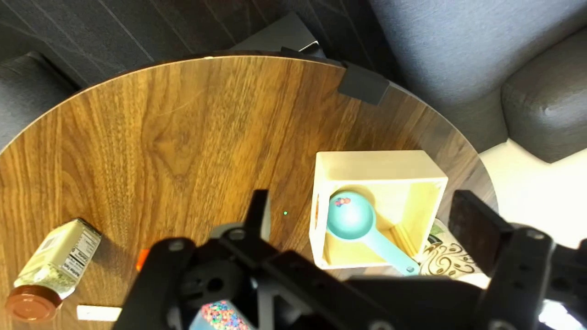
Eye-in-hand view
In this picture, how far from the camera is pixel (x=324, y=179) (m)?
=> 0.351 metres
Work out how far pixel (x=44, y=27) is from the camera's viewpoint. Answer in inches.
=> 48.7 inches
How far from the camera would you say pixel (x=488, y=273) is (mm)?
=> 131 millimetres
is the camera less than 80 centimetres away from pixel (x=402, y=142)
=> yes
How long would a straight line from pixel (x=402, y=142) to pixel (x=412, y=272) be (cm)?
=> 15.3 centimetres
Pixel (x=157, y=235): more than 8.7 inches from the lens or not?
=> yes
